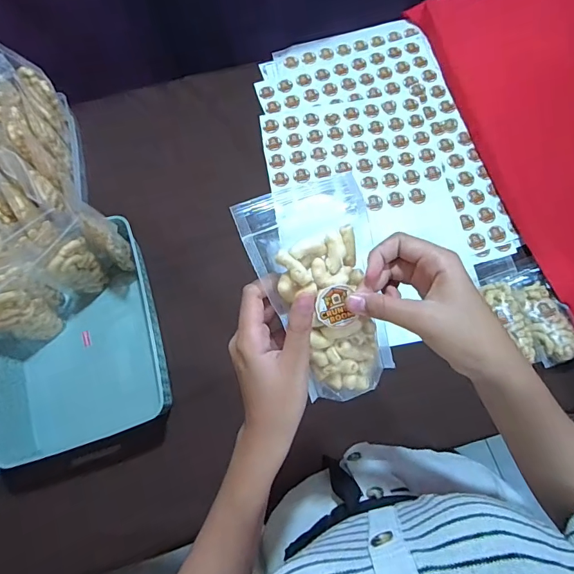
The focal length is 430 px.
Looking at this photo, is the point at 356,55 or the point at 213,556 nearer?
the point at 213,556

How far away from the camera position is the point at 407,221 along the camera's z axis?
0.728 meters

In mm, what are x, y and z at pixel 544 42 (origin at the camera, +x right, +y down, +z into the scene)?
(556, -529, 883)

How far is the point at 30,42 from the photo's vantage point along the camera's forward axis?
2.439 feet

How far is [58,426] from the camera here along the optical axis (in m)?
0.652

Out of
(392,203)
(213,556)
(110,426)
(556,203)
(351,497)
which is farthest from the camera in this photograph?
(556,203)

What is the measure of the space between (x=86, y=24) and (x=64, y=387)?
24.01 inches

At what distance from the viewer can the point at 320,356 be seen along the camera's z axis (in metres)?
0.330

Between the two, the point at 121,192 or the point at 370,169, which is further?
the point at 121,192

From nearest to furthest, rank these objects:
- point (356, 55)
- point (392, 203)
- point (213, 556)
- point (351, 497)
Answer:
point (213, 556) → point (351, 497) → point (392, 203) → point (356, 55)

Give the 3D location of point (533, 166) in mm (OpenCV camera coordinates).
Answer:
(580, -283, 968)

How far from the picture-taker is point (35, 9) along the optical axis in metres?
0.710

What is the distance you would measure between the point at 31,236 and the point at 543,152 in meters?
1.034

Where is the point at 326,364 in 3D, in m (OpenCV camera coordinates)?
(0.031, 0.060, 0.330)

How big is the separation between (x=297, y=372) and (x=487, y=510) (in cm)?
16.3

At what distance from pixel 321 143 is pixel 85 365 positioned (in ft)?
1.811

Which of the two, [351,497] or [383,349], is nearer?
[383,349]

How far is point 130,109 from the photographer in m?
0.842

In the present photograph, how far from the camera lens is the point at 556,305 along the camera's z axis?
0.642 meters

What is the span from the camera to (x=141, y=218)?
887 millimetres

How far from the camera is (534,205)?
0.986 m

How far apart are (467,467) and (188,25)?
820 millimetres

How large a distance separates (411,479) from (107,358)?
48.5cm
